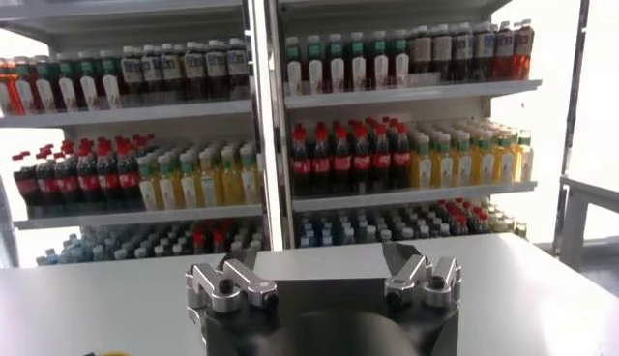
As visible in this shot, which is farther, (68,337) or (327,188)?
(327,188)

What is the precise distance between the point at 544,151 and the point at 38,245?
98.22 inches

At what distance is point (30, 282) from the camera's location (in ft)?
1.80

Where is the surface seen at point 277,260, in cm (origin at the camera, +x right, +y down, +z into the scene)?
(-6.5, 14.0, 57.2)

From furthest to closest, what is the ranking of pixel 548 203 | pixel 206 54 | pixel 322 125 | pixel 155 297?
pixel 548 203 → pixel 322 125 → pixel 206 54 → pixel 155 297

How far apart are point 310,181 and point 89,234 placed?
3.235ft

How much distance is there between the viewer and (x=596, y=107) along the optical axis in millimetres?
1753

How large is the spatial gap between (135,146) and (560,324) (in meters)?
1.29

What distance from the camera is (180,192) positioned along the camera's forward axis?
45.11 inches

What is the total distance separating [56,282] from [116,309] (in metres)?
0.17

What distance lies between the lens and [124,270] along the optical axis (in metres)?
0.57

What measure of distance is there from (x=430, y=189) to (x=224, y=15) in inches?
38.01

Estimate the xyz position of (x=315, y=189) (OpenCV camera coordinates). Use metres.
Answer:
(0.009, 0.025, 1.154)

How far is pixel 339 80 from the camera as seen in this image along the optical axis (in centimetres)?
108.9

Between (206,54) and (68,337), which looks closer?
(68,337)

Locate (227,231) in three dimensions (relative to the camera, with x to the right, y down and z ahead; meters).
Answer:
(-0.333, 0.192, 1.247)

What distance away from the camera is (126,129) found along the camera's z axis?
140.5 cm

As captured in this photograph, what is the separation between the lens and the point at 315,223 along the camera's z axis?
1.34 metres

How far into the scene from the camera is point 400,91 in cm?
107.1

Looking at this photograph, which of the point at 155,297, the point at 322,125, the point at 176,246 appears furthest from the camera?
the point at 322,125

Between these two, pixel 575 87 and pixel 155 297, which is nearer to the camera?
pixel 155 297

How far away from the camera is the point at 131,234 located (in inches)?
52.81

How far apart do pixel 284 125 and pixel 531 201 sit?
1.54 meters
